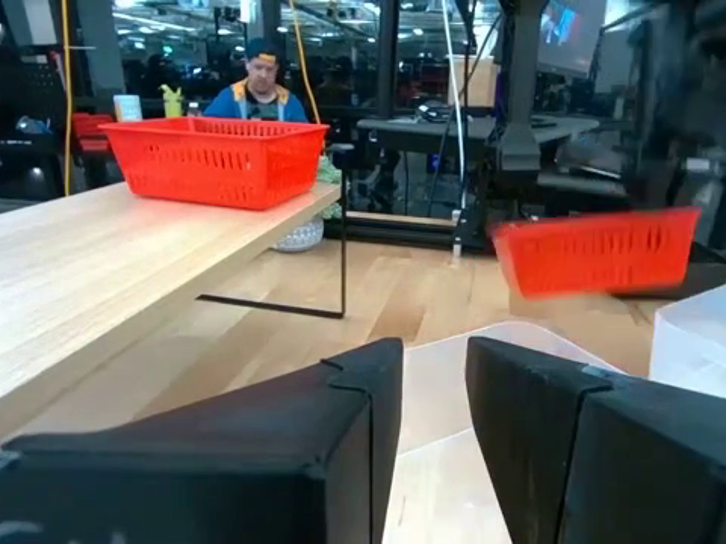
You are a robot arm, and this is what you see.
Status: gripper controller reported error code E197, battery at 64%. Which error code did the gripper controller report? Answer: The gripper controller reported error code E197.
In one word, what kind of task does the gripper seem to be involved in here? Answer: Tidying
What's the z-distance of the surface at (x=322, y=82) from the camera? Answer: 3.01 m
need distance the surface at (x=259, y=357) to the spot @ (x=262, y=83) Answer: 2.20 m
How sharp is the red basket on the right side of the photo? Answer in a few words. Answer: Blurry, as if moving
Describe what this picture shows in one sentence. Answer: A black two-fingered gripper points toward a room with a light wooden table holding a red plastic basket, a second red basket to the right, and a person in a cap sitting in the background.
